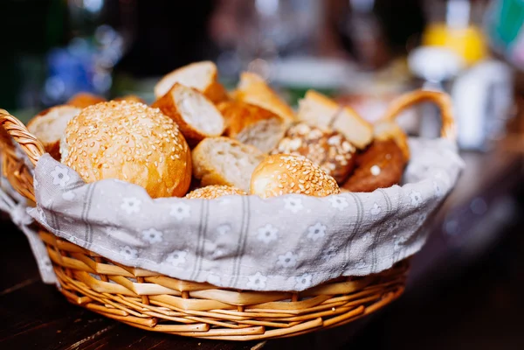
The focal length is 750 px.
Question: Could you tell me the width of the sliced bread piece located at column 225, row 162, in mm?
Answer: Approx. 51 mm

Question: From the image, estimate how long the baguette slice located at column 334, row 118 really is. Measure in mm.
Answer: Approx. 74 mm

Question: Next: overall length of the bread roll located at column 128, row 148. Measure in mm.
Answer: Approx. 92 mm

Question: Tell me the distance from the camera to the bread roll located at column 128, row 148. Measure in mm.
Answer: Approx. 523 mm

